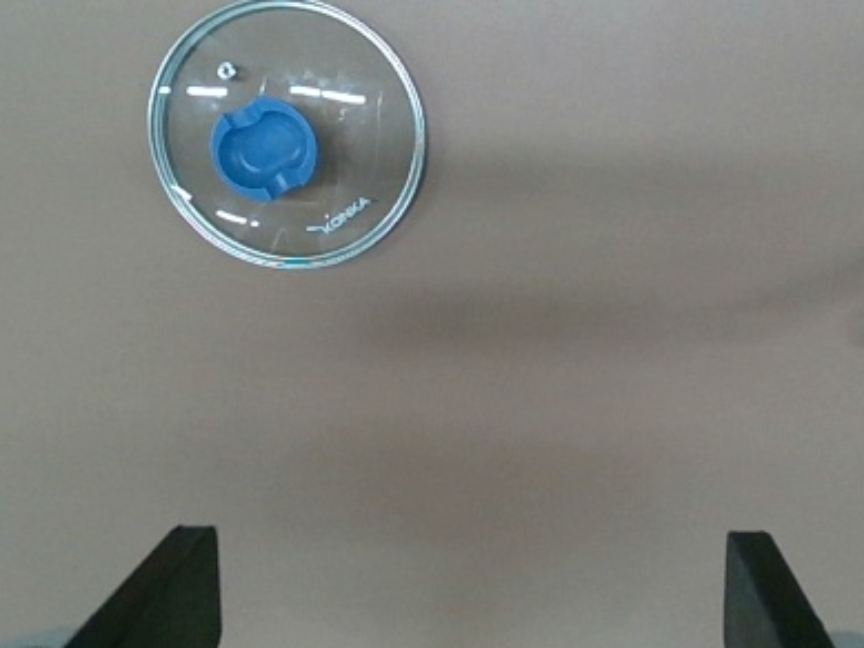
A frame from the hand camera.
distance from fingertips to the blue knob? ~37.7 centimeters
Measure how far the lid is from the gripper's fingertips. ~37.2 centimeters
